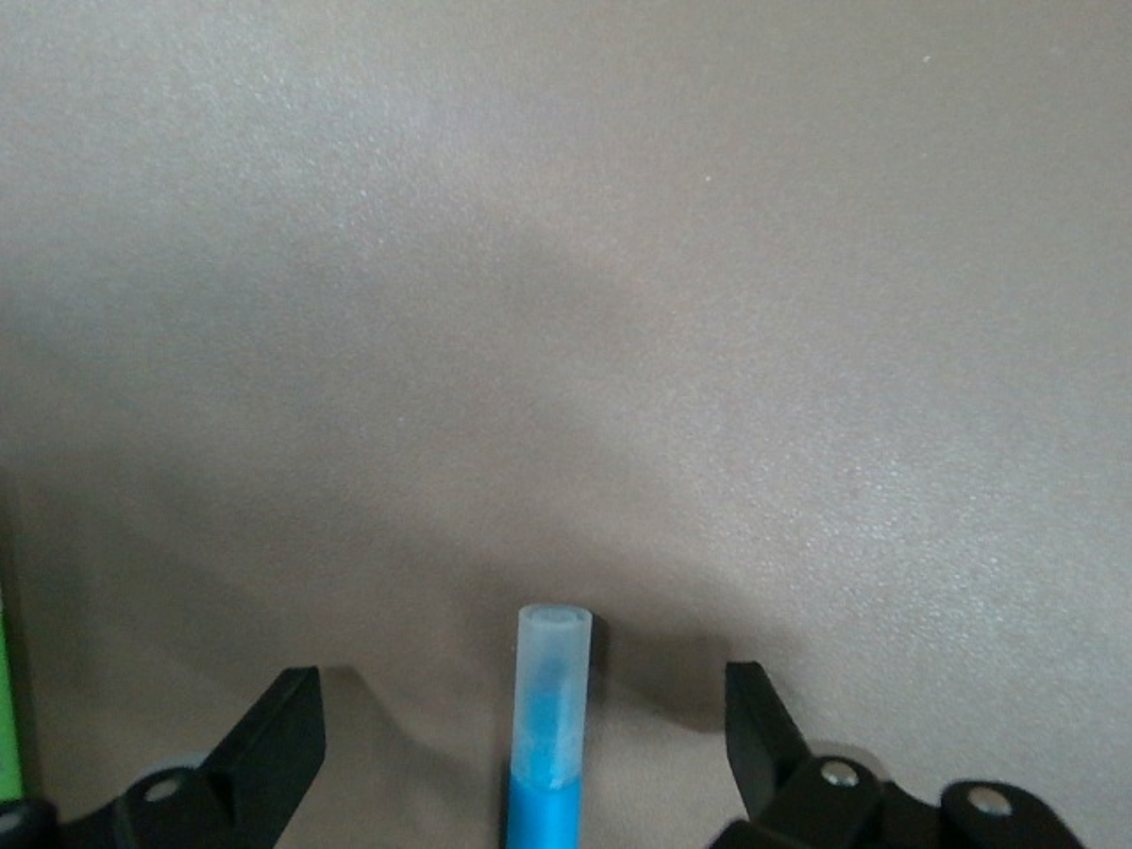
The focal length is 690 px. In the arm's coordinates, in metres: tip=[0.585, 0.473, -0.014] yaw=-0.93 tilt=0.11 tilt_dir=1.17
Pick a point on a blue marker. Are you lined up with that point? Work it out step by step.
Blue marker: at (545, 752)
Where the gripper would land: (525, 676)
Offset right in the picture ~ 0.007 m
Offset up in the picture ~ -0.007 m
Picture right, in the arm's axes = (cos(yaw), sin(yaw)) = (cos(-0.93), sin(-0.93)) = (0.598, -0.802)
Picture up, in the arm's axes = (-sin(yaw), cos(yaw)) = (0.802, 0.598)
Move = offset right * picture right + offset up * picture up = 0.007 * (0.598, -0.802) + (-0.007) * (0.802, 0.598) = (-0.001, -0.010) m
Target = tip + move = (0.585, 0.473) + (-0.001, -0.010) = (0.584, 0.463) m
Distance to move = sqrt((-0.001)**2 + (-0.010)**2) = 0.010 m
Lined up (within 0.02 m)? 0.010 < 0.02, so yes
